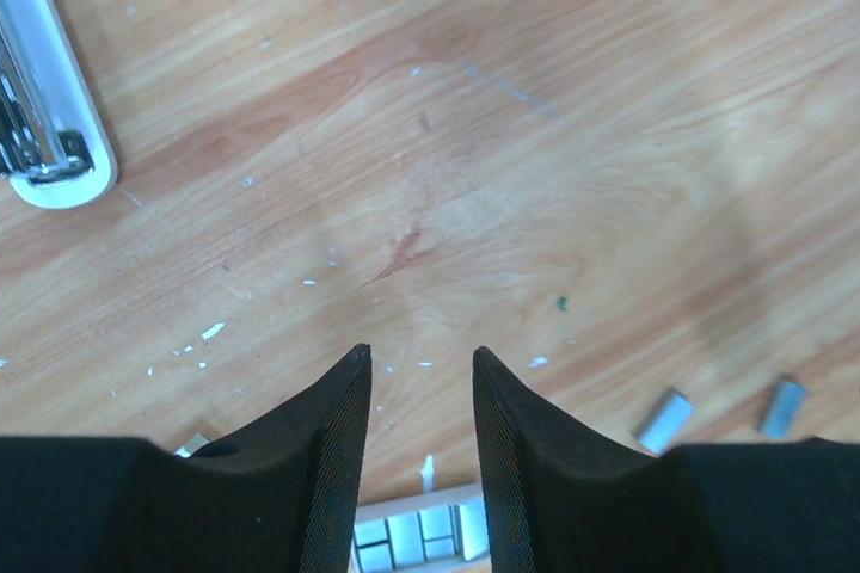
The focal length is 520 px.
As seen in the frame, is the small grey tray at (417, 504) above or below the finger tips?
below
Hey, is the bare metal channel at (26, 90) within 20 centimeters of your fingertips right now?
yes
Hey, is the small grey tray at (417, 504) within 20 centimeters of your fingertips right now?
yes
